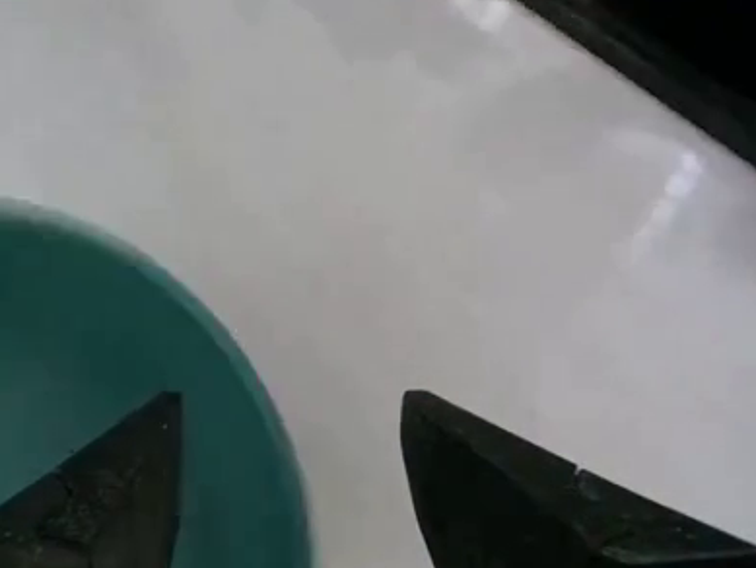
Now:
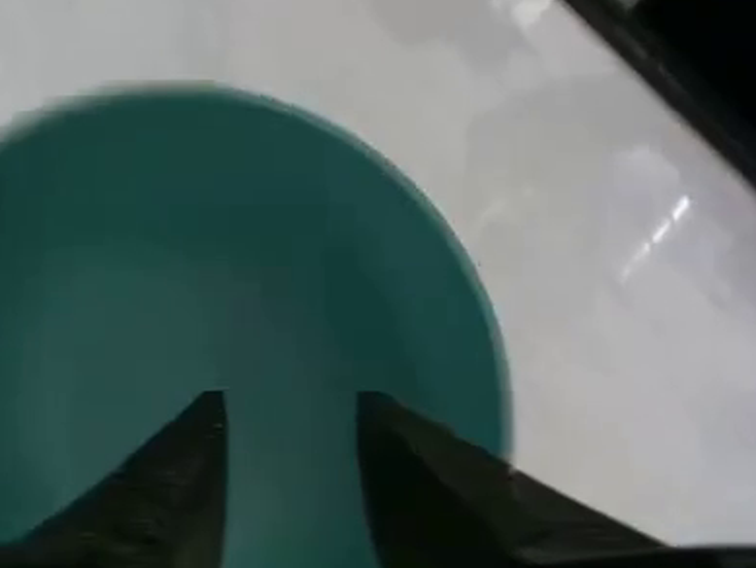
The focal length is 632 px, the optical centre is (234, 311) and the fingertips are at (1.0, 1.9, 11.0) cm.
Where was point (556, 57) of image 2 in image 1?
[522, 55]
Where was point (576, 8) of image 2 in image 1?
[533, 9]
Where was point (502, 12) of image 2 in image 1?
[460, 18]
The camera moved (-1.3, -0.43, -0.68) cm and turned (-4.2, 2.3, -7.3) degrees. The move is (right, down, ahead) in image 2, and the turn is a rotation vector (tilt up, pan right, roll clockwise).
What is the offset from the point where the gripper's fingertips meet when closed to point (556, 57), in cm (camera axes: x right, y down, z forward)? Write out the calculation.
Match in image 1: (522, 55)
Lens distortion: small
Corrected for the turn = (522, 55) rotated by (4.2, -2.3, 7.3) degrees = (533, 43)
Shift in x = 533 - 556 = -23 px
Pixels from centre = 533 - 234 = 299 px
Depth = (focal length * move right - pixels from centre * move ahead) / shift = (632 * (-1.3) - 299 * (-0.68)) / (-23) = (-821.6 - (-203.32)) / (-23) = -618.28 / (-23) = 26.9 cm
Right of the camera: about 13.9 cm
Down from the camera: about -10.9 cm
Offset = (right, down, depth) - fingertips = (13.9, -10.9, 26.9) - (1.0, 1.9, 11.0) = (12.9, -12.8, 15.9) cm
Between the fingers? no
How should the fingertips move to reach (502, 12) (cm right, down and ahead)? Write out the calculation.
Match in image 1: (460, 18)
Lens distortion: small
Corrected for the turn = (460, 18) rotated by (4.2, -2.3, 7.3) degrees = (478, -5)
Shift in x = 478 - 502 = -24 px
Pixels from centre = 478 - 234 = 244 px
Depth = (focal length * move right - pixels from centre * move ahead) / shift = (632 * (-1.3) - 244 * (-0.68)) / (-24) = (-821.6 - (-165.92)) / (-24) = -655.68 / (-24) = 27.3 cm
Right of the camera: about 11.7 cm
Down from the camera: about -13.1 cm
Offset = (right, down, depth) - fingertips = (11.7, -13.1, 27.3) - (1.0, 1.9, 11.0) = (10.7, -15.0, 16.3) cm
Between the fingers? no
